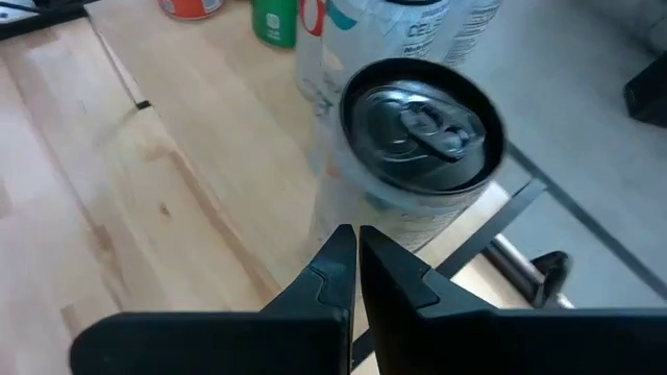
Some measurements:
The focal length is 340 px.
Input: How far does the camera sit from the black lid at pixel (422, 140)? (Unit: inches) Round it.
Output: 4 in.
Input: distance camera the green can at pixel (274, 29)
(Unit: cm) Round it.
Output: 31 cm.
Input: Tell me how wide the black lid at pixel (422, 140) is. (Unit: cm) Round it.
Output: 5 cm.
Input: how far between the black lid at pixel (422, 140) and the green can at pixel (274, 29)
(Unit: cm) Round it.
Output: 25 cm.
